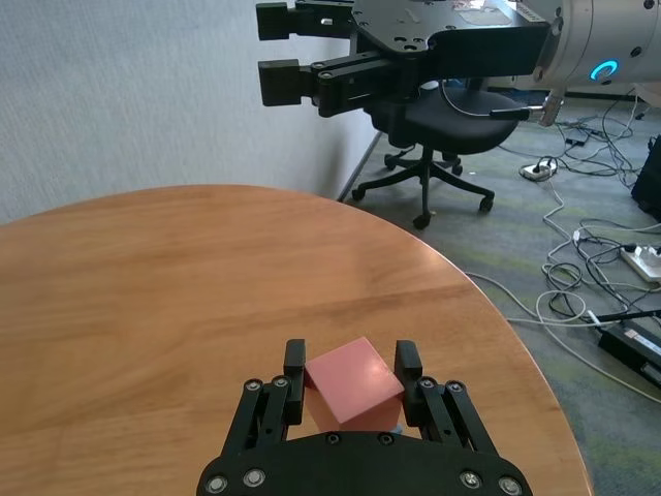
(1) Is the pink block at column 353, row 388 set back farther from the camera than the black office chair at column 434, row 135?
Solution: nope
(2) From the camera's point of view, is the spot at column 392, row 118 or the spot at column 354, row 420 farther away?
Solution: the spot at column 392, row 118
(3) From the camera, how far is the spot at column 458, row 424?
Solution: 13.3 cm
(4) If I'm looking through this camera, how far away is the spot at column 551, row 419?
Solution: 25.0 cm
